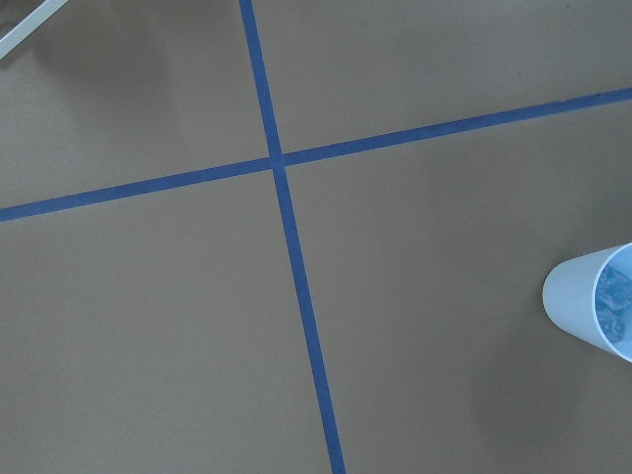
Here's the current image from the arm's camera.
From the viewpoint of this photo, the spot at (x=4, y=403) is 35.4 cm away.
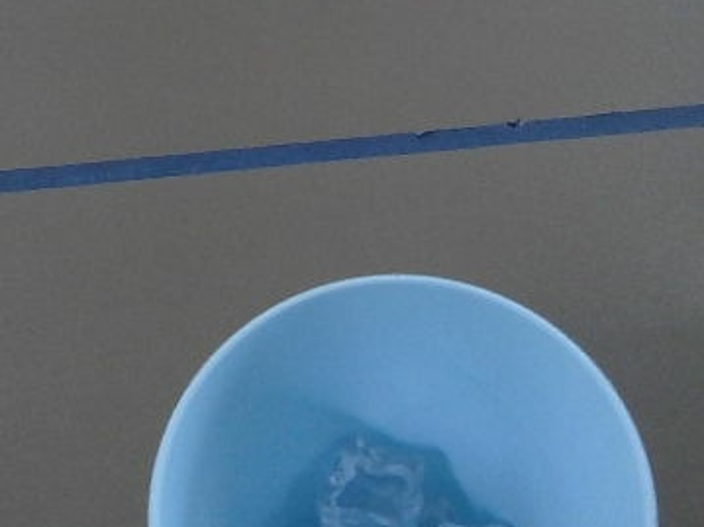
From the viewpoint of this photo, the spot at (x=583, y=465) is 16.5 cm away.
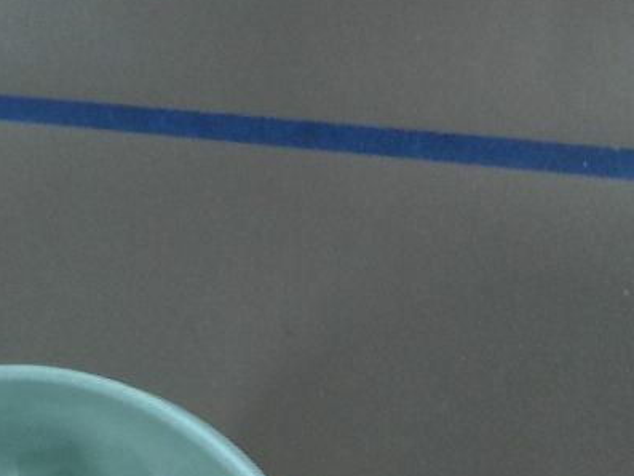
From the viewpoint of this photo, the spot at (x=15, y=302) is 26.0 cm away.
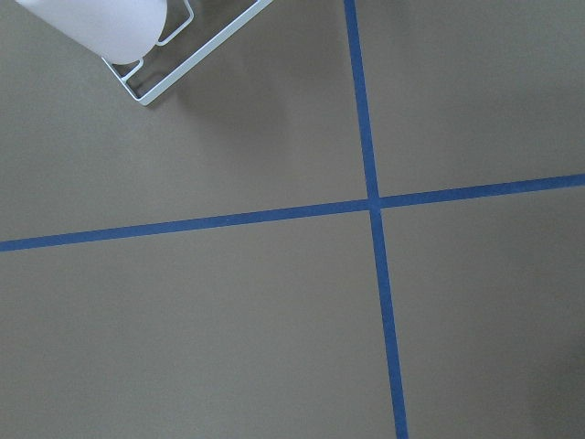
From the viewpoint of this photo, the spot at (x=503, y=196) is 36.2 cm away.
